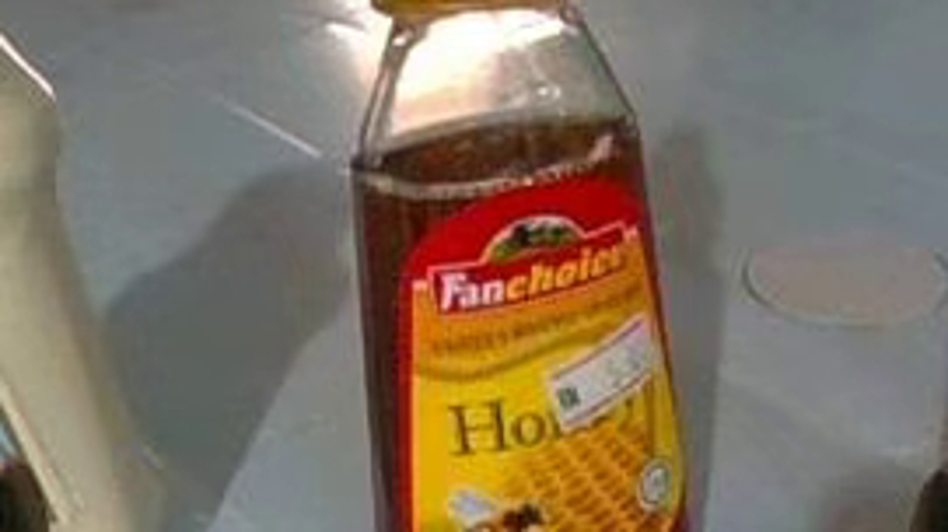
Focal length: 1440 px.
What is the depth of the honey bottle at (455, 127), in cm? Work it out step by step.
Real span ~ 4.1 cm
Edges: (361, 135), (630, 115)
Apparent span = sqrt((630 - 361)**2 + (135 - 115)**2) = 270 px
Distance from the camera = focal length * real span / apparent span = 1440 * 4.1 / 270 = 21.9 cm
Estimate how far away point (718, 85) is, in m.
0.467
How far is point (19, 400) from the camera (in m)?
0.241
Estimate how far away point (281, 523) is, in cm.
29.3
